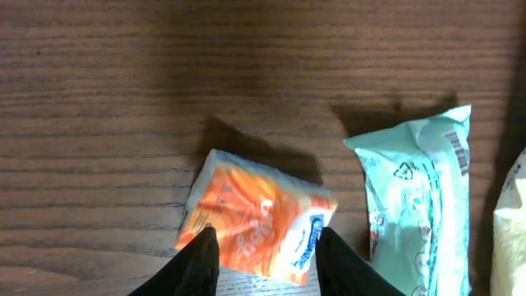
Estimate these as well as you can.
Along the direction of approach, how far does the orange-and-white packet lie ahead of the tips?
~3 cm

